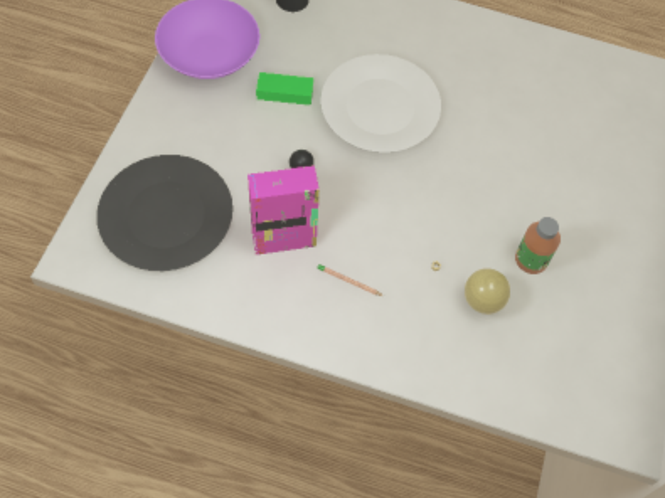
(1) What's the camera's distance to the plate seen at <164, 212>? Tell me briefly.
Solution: 1.38m or so.
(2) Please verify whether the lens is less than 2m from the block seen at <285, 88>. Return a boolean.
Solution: True
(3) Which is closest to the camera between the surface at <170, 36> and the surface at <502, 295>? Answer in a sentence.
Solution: The surface at <502, 295> is nearer.
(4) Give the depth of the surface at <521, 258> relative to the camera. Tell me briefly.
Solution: About 1.35m from the camera.
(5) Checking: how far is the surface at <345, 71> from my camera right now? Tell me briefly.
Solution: 1.51m, roughly.
